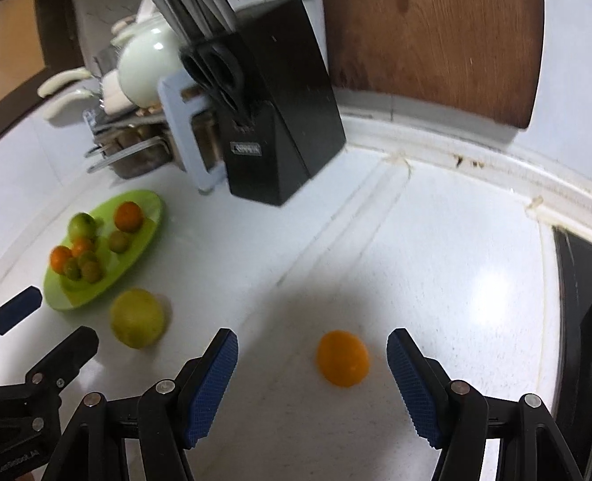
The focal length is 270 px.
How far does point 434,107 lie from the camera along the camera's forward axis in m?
0.301

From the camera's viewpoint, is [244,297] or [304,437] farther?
[244,297]

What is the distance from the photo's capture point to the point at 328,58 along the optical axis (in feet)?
1.010

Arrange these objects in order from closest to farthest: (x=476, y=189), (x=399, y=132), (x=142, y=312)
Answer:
(x=142, y=312), (x=476, y=189), (x=399, y=132)

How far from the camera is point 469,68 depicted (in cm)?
21.3

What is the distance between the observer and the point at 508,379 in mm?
135

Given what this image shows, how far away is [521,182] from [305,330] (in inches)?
13.08

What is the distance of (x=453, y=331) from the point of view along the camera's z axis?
17.4cm

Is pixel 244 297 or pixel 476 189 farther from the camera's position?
pixel 476 189

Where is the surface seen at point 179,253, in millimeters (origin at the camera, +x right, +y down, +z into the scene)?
(-129, 13, 282)

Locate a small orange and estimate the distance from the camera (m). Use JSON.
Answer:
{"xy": [343, 358], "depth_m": 0.151}

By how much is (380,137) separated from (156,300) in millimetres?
352

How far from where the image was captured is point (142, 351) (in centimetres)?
20.0

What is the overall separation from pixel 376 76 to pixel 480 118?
0.145 metres

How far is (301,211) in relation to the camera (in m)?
0.300

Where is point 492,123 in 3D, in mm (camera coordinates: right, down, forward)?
(248, -157, 261)

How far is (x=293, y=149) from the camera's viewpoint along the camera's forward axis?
0.288 m

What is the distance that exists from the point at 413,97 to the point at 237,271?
0.943 ft
